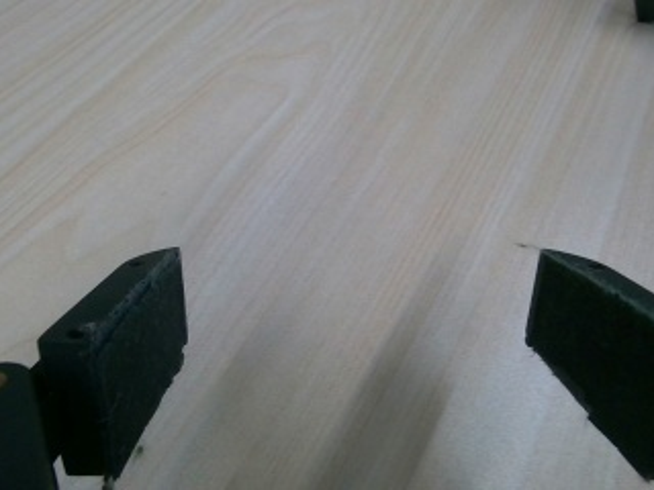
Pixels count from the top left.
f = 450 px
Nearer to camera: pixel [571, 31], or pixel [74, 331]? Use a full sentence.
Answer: Between pixel [571, 31] and pixel [74, 331], the one more in the foreground is pixel [74, 331].
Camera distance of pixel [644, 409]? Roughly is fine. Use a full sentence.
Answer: In camera coordinates, pixel [644, 409] has a depth of 7 cm.
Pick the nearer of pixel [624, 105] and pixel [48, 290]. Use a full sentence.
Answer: For pixel [624, 105] versus pixel [48, 290], closer to the camera is pixel [48, 290].
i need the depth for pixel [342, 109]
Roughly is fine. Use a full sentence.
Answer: Pixel [342, 109] lies at roughly 17 cm from the camera.
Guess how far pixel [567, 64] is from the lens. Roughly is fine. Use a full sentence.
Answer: In this image, the depth of pixel [567, 64] is roughly 19 cm.
